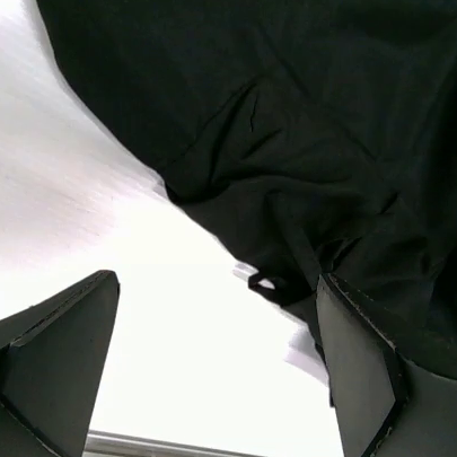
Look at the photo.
What's the remaining forward stroke to the trousers @ [352, 115] in millimeters? Answer in JSON. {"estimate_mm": 130}
What's the horizontal offset of the trousers @ [352, 115] from the tool tip in this view in millimeters? Answer in JSON. Positive means right. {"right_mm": 74}
